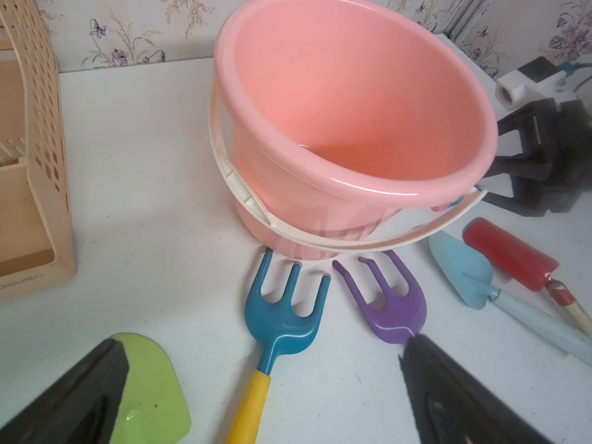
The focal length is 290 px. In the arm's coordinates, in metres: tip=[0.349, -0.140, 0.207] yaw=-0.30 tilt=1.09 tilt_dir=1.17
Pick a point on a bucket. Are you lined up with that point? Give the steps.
Bucket: at (359, 108)
Going straight down, the gripper lands at: (226, 384)
Error right in the image ≈ 0.127 m
Error up in the image ≈ 0.245 m
Image right, in the arm's axes = (cos(yaw), sin(yaw)) = (cos(-0.30), sin(-0.30)) = (0.955, -0.296)
Image up, in the arm's axes = (-sin(yaw), cos(yaw)) = (0.296, 0.955)
Move = error right × image right + error up × image up = 0.127 × (0.955, -0.296) + 0.245 × (0.296, 0.955) = (0.194, 0.196) m
Target = tip + move = (0.349, -0.140) + (0.194, 0.196) = (0.543, 0.056) m
Length of the move = √(0.194² + 0.196²) = 0.276 m
Lined up (within 0.02 m)? 0.276 ≥ 0.02, so no
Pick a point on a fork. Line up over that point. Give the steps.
Fork: at (397, 322)
Going straight down, the gripper lands at: (226, 384)
Error right in the image ≈ 0.166 m
Error up in the image ≈ 0.048 m
Image right, in the arm's axes = (cos(yaw), sin(yaw)) = (cos(-0.30), sin(-0.30)) = (0.955, -0.296)
Image up, in the arm's axes = (-sin(yaw), cos(yaw)) = (0.296, 0.955)
Move = error right × image right + error up × image up = 0.166 × (0.955, -0.296) + 0.048 × (0.296, 0.955) = (0.173, -0.003) m
Target = tip + move = (0.349, -0.140) + (0.173, -0.003) = (0.522, -0.143) m
Length of the move = √(0.173² + (-0.003)²) = 0.173 m
Lined up before the move (within 0.02 m)? 0.173 ≥ 0.02, so no
